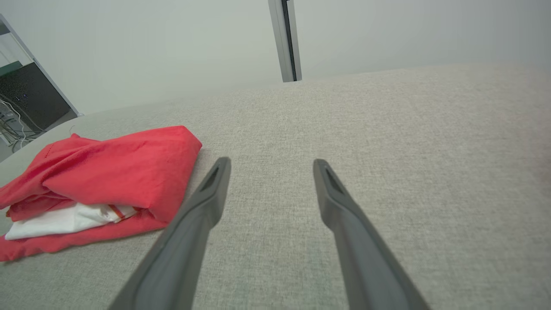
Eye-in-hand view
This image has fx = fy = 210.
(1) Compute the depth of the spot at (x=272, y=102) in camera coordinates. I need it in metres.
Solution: It's 0.333 m away.
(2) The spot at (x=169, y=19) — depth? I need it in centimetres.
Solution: Close to 62.1 cm.
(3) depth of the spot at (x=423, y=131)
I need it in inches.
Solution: Estimated at 8.4 in.
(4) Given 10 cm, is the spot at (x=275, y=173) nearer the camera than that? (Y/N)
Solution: N
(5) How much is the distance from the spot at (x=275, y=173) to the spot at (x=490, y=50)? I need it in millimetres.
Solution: That's roughly 742 mm.
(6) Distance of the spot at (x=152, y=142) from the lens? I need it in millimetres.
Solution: About 208 mm.
